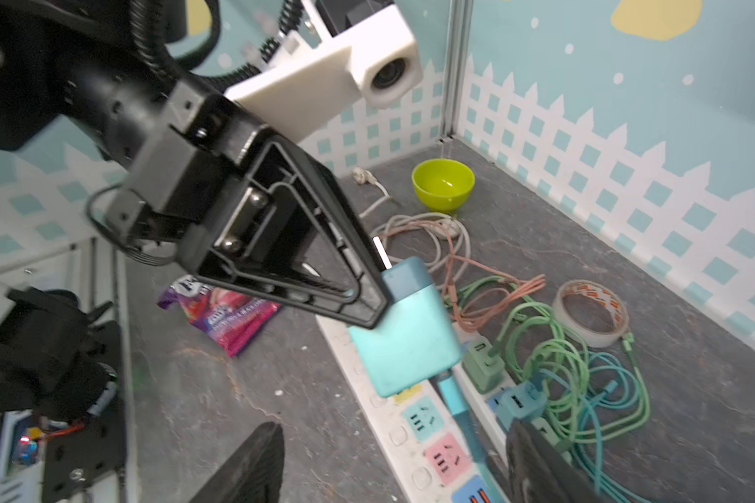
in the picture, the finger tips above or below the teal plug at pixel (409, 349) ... Below.
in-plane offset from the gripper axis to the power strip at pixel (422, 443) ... Right: 2.5 centimeters and down: 22.3 centimeters.
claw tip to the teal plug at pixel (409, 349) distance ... 4.9 centimeters.
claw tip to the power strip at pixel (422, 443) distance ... 27.8 centimeters.
